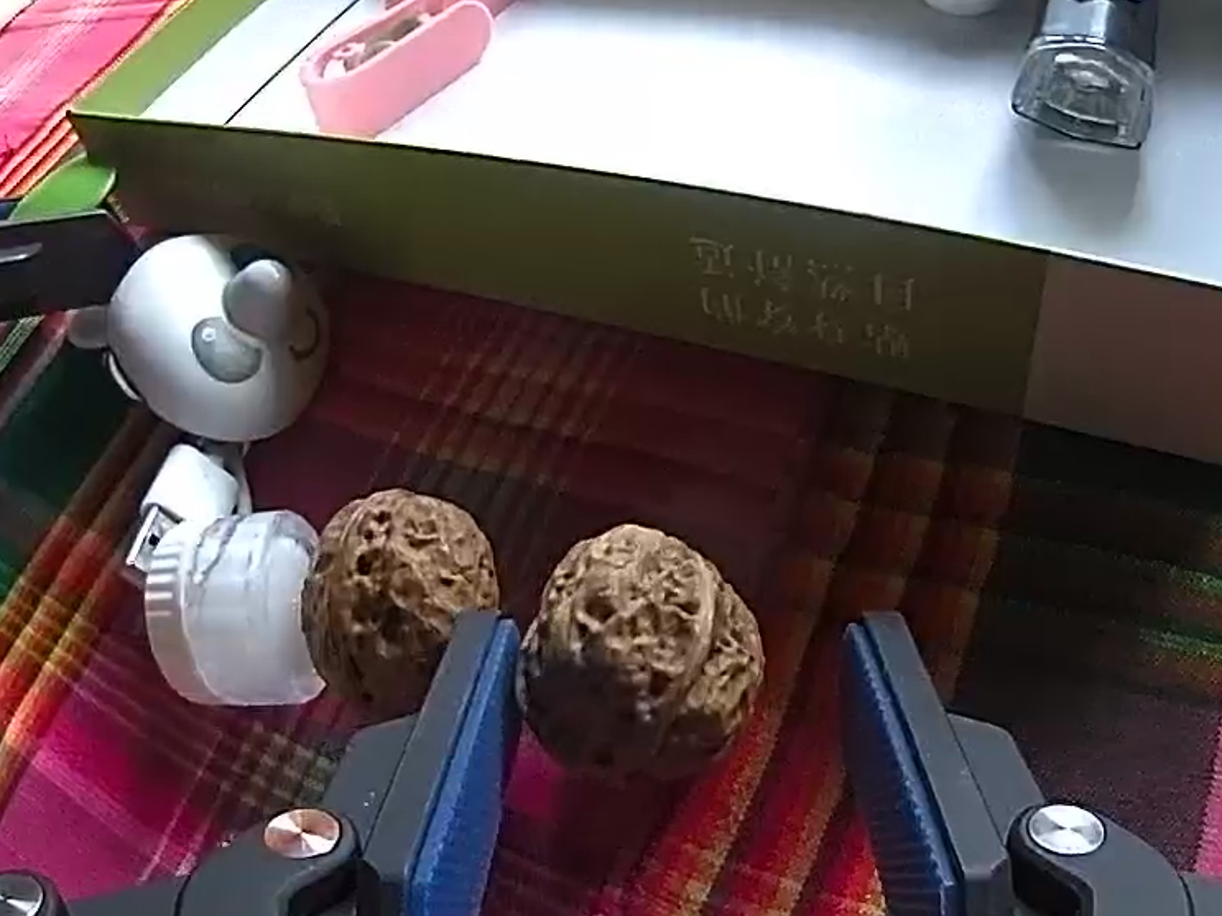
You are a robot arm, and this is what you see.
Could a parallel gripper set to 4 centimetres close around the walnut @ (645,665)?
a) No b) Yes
b
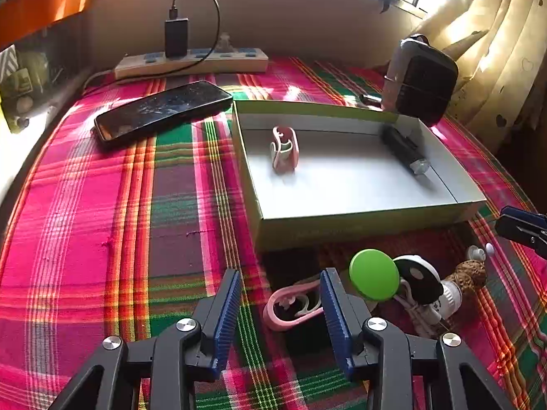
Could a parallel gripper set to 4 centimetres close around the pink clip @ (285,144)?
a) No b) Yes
b
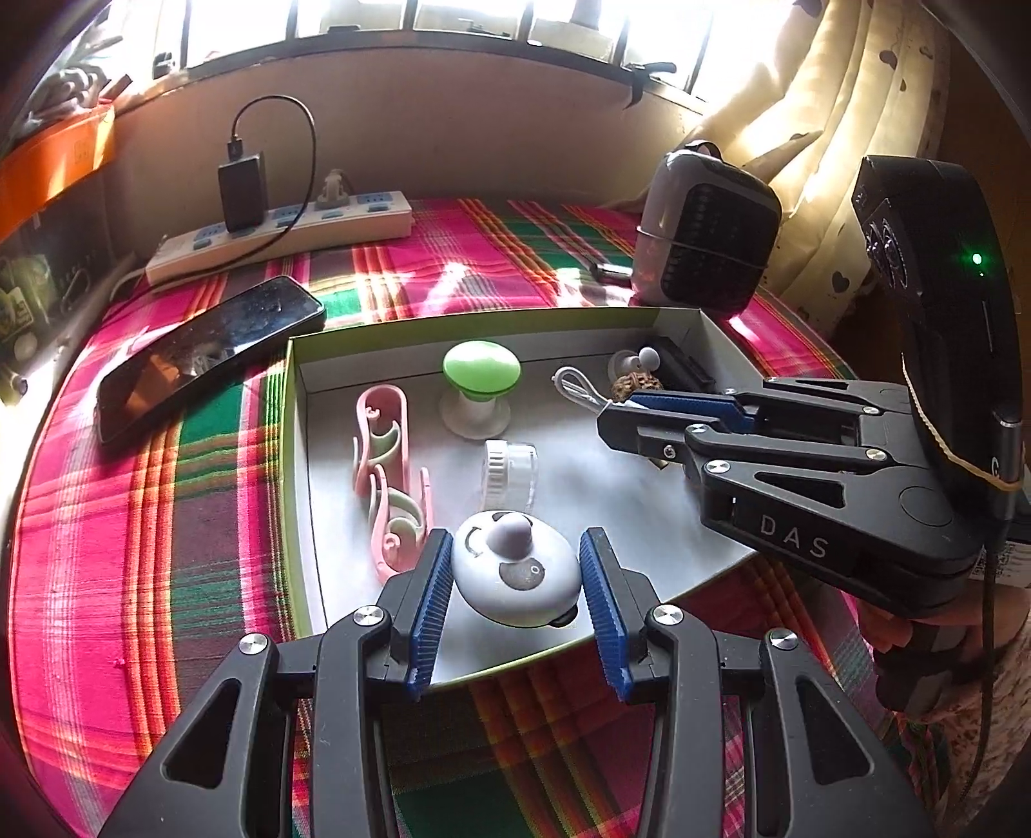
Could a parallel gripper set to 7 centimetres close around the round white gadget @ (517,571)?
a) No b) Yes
b
